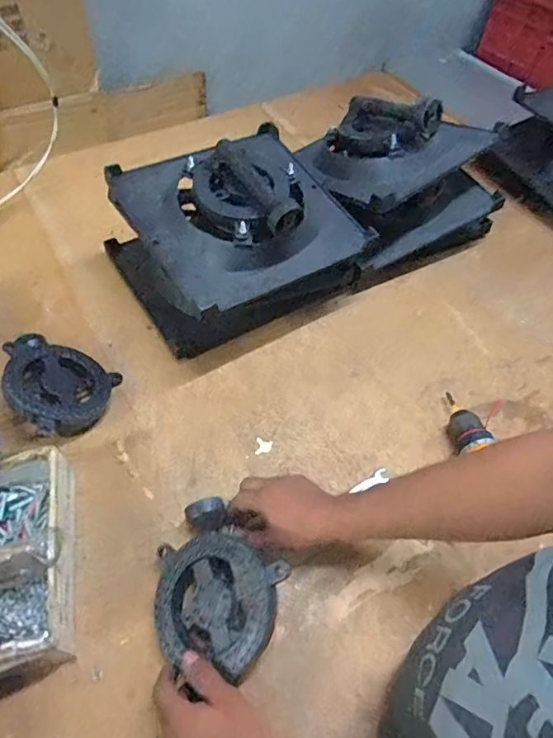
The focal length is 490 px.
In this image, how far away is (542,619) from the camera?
0.292 metres

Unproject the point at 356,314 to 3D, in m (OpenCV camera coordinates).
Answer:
(0.135, -0.092, 0.821)

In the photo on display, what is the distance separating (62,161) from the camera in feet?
3.513

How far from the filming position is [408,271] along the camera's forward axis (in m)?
0.893

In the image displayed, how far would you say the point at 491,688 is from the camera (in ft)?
0.917

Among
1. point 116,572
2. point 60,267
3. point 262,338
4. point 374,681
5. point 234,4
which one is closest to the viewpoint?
point 374,681

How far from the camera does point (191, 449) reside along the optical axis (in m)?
0.662

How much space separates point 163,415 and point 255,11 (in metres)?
1.602

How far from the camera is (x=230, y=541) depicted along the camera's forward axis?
518mm

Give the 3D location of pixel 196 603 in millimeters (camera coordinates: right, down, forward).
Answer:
(-83, 244, 506)

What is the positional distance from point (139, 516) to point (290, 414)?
24.3 centimetres

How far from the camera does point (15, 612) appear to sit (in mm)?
526

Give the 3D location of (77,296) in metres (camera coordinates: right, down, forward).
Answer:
(-0.337, -0.122, 0.826)

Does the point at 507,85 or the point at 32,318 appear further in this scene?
the point at 507,85

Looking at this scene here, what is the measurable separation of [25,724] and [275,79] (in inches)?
81.57

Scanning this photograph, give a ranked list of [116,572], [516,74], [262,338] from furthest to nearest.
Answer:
[516,74]
[262,338]
[116,572]

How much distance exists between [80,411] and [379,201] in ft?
1.706

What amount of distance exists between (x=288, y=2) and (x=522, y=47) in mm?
771

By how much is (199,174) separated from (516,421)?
57.7 centimetres

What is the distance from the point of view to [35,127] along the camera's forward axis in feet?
3.303

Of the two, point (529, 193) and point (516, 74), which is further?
point (516, 74)

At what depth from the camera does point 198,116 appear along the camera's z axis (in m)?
1.170

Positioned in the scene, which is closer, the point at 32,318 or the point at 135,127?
the point at 32,318
